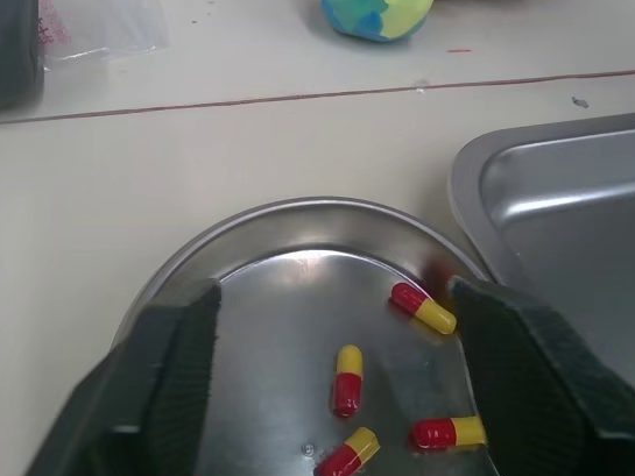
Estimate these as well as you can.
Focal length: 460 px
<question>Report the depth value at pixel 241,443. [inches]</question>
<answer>5</answer>
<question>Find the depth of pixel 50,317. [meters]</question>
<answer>0.13</answer>
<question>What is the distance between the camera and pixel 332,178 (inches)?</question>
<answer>7</answer>
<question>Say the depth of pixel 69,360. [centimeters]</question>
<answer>12</answer>
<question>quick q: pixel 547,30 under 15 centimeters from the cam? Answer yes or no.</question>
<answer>No</answer>
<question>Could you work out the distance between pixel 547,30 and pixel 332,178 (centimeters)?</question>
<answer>22</answer>
